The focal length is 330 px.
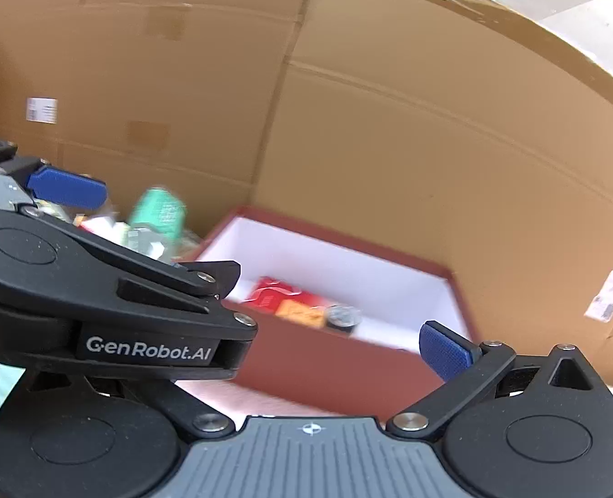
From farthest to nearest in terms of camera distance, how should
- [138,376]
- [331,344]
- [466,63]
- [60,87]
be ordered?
[60,87] → [466,63] → [331,344] → [138,376]

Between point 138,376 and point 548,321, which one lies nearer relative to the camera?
point 138,376

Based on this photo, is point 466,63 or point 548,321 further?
point 548,321

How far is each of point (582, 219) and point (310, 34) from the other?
1.496 feet

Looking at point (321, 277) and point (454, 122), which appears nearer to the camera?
point (454, 122)

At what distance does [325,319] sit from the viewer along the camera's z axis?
0.393 meters

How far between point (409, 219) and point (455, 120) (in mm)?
139

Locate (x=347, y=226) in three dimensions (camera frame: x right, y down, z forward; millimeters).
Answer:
(52, -28, 424)

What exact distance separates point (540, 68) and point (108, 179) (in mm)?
625

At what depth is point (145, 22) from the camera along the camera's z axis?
0.335 metres

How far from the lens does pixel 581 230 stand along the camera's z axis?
38.2 cm

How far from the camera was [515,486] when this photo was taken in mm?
35

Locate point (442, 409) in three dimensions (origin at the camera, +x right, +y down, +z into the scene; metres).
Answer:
(0.028, 0.034, 0.061)

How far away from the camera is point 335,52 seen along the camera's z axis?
1.127ft

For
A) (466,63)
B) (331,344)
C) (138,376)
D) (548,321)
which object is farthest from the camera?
(548,321)

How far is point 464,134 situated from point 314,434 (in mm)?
399

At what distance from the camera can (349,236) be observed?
0.421m

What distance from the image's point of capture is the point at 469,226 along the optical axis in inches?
15.95

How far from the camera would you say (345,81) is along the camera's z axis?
356mm

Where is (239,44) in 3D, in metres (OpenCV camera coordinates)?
(-0.081, -0.245, 0.347)

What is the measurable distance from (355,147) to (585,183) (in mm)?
345

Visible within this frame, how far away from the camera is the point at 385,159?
1.270 ft

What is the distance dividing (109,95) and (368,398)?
0.498 metres
